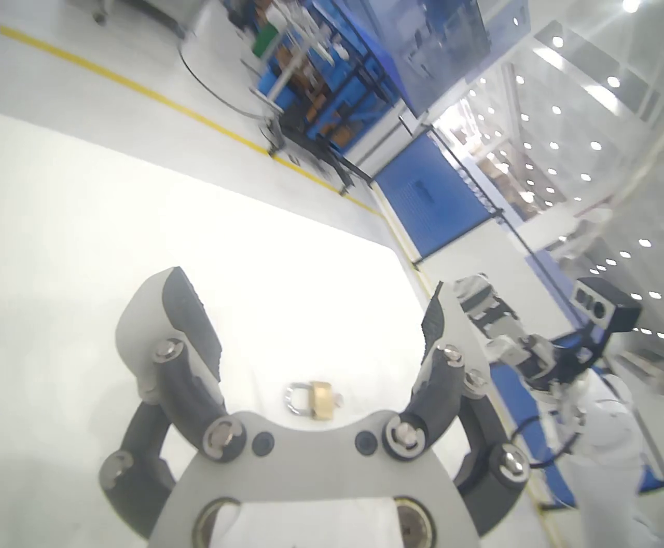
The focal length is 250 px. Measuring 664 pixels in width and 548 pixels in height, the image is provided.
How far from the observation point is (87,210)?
0.24 metres

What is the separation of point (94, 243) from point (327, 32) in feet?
10.14

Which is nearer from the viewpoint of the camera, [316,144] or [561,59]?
[316,144]

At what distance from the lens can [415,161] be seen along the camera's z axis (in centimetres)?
310.7

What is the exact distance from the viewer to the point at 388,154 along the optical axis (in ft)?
10.24

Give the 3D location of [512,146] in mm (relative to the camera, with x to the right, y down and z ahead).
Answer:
(3293, -2223, 4099)

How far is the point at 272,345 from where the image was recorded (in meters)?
0.33

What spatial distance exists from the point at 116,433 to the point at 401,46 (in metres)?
2.60

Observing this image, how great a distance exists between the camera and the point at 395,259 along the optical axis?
84.5 centimetres

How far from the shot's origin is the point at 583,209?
389.7 centimetres

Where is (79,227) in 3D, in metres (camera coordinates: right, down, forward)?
(-0.235, -0.046, 0.228)

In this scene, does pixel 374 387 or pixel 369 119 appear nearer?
pixel 374 387

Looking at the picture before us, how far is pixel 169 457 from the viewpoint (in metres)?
0.20

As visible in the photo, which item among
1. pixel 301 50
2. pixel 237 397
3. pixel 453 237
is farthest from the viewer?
pixel 453 237

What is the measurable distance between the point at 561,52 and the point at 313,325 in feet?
16.97

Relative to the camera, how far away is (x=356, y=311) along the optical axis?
0.51 m

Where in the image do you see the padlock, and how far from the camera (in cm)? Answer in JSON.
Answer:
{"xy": [314, 399], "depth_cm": 32.1}

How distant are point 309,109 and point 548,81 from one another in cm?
387.9
